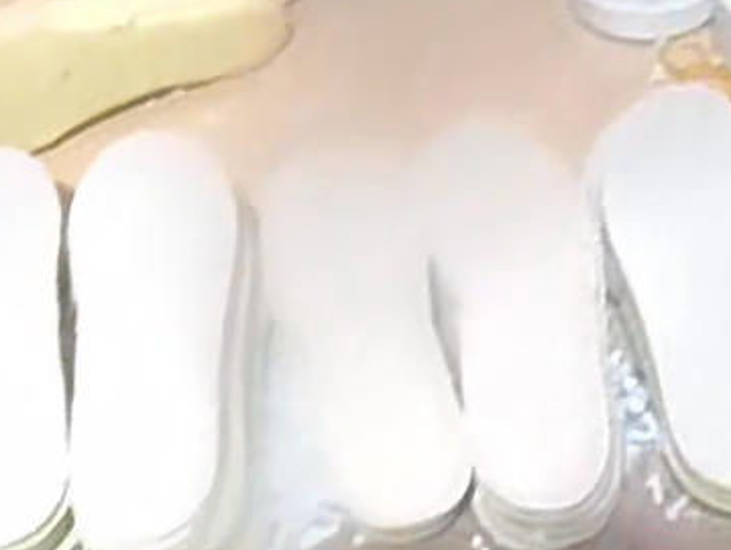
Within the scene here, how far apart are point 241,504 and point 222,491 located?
0.011 metres

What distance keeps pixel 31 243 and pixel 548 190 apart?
0.910 ft

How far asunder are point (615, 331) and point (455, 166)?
0.125m

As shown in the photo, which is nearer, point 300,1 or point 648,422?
point 648,422

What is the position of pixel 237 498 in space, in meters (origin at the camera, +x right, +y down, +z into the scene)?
(-0.062, 0.108, 0.598)

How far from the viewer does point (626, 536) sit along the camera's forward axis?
59.1 cm

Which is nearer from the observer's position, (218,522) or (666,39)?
(218,522)

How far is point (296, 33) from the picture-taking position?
851 mm

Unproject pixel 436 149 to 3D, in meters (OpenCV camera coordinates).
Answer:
(0.040, -0.070, 0.688)

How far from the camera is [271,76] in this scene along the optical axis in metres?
0.822

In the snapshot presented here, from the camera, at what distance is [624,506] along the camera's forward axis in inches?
23.57

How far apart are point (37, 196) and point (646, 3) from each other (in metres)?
0.404

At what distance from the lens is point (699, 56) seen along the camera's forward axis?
78.3 centimetres

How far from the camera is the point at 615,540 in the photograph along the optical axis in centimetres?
59.0

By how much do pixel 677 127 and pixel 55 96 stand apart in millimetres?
384

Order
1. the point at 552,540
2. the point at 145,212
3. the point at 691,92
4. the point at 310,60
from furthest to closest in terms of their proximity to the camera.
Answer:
the point at 310,60, the point at 691,92, the point at 145,212, the point at 552,540

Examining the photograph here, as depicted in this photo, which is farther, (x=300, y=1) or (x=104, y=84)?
(x=300, y=1)

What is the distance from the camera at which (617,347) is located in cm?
63.8

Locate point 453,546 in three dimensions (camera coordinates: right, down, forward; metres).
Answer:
(0.042, 0.130, 0.596)

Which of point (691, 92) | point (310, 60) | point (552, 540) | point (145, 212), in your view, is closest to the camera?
point (552, 540)

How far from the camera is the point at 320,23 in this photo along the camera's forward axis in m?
0.855

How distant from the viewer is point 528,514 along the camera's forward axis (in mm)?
575

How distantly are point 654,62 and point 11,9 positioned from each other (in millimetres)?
409
